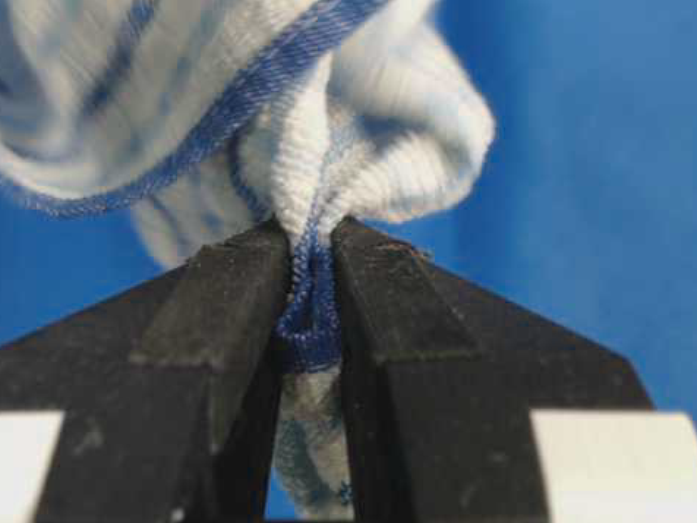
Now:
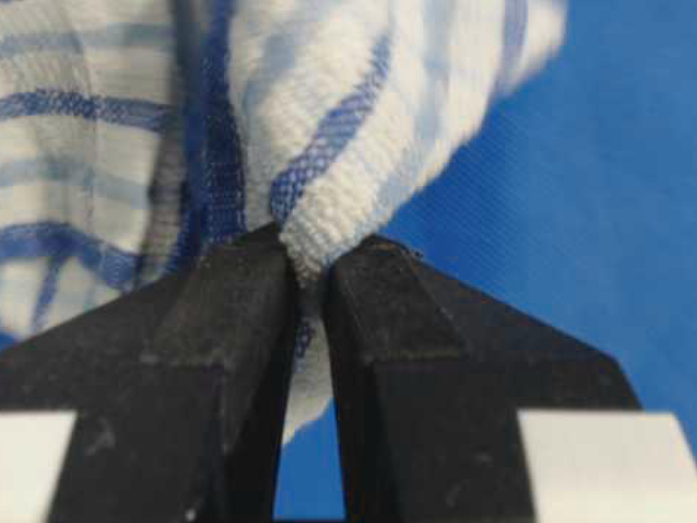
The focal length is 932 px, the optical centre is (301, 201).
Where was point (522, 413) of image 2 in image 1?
on the gripper
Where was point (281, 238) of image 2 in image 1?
moved
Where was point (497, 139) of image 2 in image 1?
[500, 214]
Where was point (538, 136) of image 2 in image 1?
[528, 212]
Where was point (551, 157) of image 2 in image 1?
[537, 226]
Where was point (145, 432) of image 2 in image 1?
on the gripper
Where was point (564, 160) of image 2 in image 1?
[546, 228]
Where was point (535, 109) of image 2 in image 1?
[525, 193]
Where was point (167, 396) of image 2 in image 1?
on the gripper
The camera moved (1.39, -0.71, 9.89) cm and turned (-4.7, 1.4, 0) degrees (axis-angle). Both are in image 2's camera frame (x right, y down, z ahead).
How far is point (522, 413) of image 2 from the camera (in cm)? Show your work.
In image 1: it moves with the camera, so can't triangulate
Depth ≈ 7.9 cm
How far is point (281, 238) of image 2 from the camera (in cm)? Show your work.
In image 1: it moved, so can't triangulate
Depth ≈ 12.6 cm
